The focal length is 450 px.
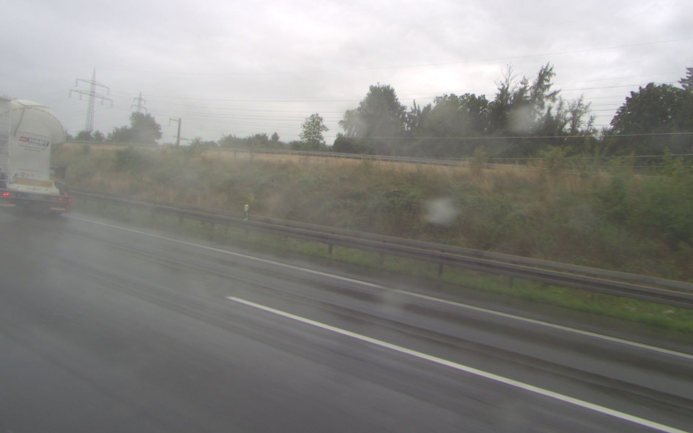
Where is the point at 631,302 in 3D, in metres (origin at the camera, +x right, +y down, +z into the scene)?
(7.59, 2.21, 11.47)

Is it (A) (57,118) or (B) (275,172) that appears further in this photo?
(B) (275,172)

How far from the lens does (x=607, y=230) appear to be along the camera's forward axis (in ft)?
44.2

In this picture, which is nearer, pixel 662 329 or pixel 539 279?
pixel 662 329

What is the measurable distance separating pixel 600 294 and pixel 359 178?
558 inches

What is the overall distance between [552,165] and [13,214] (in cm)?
1993

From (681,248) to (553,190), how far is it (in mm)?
4993

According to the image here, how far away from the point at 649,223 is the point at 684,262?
6.66 ft

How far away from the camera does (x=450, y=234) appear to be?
53.8 ft

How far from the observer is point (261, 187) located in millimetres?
24598

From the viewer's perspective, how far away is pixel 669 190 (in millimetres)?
13053

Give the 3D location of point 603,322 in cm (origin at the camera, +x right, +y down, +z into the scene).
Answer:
(588, 233, 989)

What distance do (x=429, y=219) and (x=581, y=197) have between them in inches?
239

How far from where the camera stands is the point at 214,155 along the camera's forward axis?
105ft

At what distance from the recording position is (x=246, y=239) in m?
16.7

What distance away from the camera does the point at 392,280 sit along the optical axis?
12.9m

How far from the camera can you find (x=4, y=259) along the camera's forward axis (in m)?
14.0

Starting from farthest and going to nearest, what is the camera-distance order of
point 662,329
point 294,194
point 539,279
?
point 294,194 → point 539,279 → point 662,329

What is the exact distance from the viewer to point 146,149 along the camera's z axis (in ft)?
111

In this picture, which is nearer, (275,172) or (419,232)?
(419,232)

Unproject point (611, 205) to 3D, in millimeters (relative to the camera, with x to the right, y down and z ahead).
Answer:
(9356, -361, 15254)

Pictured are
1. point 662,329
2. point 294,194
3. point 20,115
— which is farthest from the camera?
point 294,194

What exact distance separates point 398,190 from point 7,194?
13705mm
